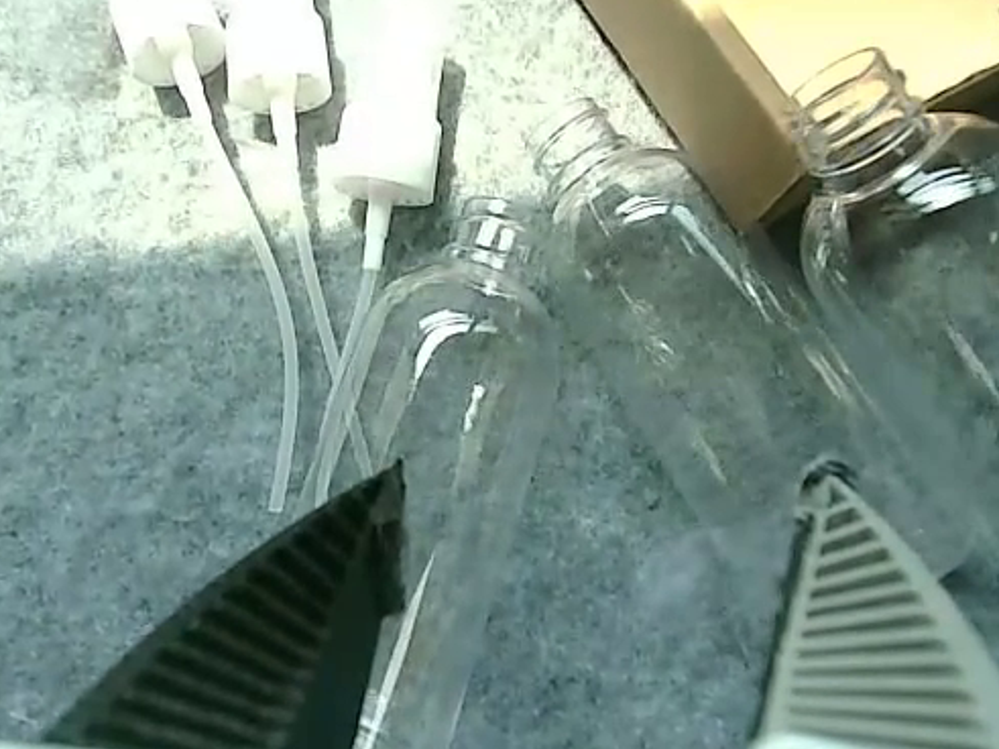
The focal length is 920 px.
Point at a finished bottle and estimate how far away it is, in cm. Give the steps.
Position in the image: (698, 326)
Opposite edges: (624, 412), (810, 309)
Apparent span = √((810 - 624)² + (412 - 309)²) = 213 px
Actual span ≈ 4.3 cm
Distance from the camera = focal length · actual span / apparent span = 920 · 4.3 / 213 = 18.6 cm
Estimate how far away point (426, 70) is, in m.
0.204
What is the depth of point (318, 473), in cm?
20.5
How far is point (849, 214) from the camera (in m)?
0.161
